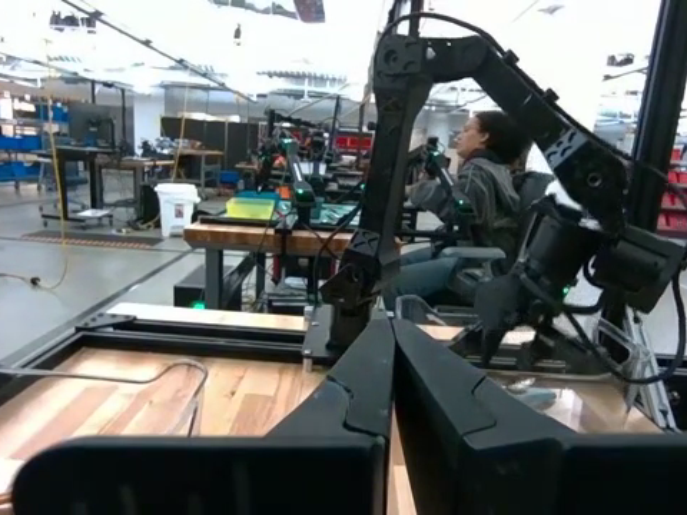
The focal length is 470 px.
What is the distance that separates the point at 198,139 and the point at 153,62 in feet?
2.85

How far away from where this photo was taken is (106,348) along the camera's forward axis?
0.63 m

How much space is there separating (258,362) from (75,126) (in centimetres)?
516.5

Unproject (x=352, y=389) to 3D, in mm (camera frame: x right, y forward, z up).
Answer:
(1, 70, -20)

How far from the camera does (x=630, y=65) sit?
171.92 inches

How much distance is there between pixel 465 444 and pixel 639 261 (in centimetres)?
48.1

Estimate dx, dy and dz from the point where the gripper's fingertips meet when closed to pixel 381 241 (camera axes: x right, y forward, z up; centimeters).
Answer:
(3.7, 48.8, 4.1)

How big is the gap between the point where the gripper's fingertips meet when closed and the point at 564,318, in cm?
47.0

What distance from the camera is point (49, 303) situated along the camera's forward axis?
3.07m

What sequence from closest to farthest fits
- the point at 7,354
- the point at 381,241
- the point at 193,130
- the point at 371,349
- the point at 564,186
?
the point at 371,349 < the point at 564,186 < the point at 381,241 < the point at 7,354 < the point at 193,130

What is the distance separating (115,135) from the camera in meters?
4.89

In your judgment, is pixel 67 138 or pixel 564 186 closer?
pixel 564 186

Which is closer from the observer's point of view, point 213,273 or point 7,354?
point 213,273

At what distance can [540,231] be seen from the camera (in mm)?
493

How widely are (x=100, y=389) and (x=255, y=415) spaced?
186 mm

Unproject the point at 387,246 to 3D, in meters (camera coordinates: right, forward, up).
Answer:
(0.057, 0.605, 0.014)

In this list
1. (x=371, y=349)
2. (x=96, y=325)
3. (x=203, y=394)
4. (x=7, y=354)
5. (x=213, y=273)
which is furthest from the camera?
(x=7, y=354)

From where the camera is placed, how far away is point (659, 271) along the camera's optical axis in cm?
44.0

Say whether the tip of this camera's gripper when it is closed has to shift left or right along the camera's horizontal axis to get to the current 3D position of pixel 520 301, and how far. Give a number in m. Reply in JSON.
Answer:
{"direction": "right", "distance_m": 0.175}

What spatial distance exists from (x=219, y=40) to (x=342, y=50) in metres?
1.25

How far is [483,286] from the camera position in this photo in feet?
1.69

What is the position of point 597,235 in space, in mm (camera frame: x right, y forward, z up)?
(259, 465, 23)

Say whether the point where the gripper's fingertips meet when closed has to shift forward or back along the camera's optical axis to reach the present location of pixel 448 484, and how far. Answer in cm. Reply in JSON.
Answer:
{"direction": "back", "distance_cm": 4.5}

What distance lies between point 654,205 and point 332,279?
41.9 centimetres

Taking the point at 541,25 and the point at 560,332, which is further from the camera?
the point at 541,25

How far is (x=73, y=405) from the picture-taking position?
1.619ft

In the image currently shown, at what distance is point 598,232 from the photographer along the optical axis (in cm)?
46.3
